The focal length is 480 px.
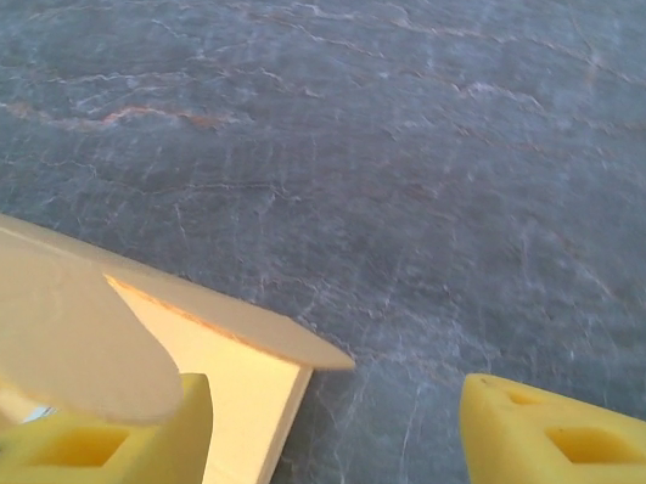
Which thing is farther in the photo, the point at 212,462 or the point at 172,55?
the point at 172,55

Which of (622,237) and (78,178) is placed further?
(78,178)

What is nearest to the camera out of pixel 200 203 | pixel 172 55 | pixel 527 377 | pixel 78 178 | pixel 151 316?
pixel 527 377

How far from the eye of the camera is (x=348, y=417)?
0.20 metres

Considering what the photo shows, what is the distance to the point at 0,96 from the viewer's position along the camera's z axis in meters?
0.33

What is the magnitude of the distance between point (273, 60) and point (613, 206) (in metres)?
0.20

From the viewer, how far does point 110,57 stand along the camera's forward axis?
0.32 meters

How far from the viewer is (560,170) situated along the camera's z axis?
22.4 centimetres

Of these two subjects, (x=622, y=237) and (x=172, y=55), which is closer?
(x=622, y=237)

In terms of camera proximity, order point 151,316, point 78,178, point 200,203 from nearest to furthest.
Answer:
point 151,316 → point 200,203 → point 78,178

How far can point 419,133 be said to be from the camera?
248mm

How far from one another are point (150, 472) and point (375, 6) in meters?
0.29

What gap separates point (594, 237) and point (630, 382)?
62 mm

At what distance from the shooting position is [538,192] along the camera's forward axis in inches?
8.75

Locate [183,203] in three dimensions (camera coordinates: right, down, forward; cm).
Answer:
(-7.6, -2.1, 26.1)

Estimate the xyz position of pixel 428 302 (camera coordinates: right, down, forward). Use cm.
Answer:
(4.7, 2.7, 21.3)

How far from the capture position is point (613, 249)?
0.672 ft

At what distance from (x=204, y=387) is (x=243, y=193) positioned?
0.17m

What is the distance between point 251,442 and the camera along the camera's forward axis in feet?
0.67

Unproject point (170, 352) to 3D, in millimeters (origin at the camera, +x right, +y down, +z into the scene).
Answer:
(-71, 51, 226)

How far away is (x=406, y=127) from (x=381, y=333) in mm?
111

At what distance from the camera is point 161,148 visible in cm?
28.0

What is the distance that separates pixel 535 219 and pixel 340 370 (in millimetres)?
113
